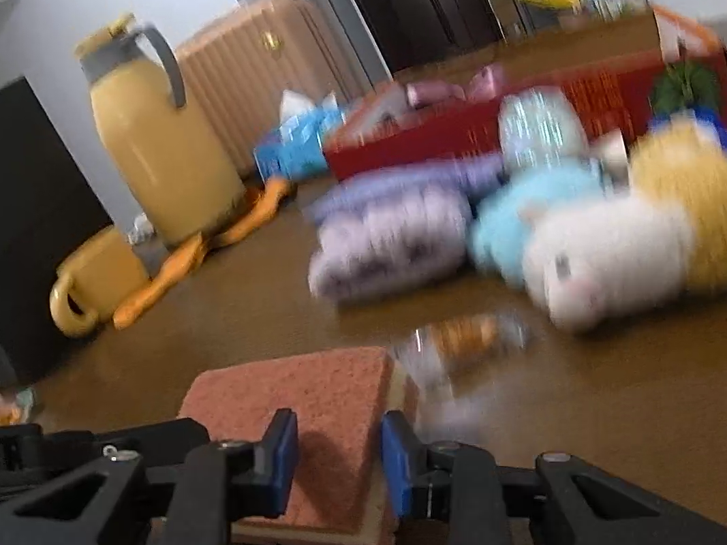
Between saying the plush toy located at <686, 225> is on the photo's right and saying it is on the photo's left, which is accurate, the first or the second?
the first
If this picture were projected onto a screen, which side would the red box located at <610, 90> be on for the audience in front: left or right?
right
